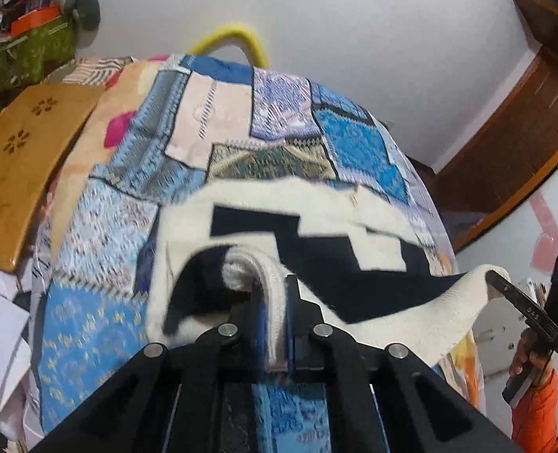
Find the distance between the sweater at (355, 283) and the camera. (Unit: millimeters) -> 253
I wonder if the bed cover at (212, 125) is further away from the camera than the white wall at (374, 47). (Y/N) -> N
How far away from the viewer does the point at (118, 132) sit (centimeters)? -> 35
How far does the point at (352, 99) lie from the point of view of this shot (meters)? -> 1.45
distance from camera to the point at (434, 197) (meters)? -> 1.94
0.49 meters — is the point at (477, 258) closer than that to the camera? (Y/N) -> N
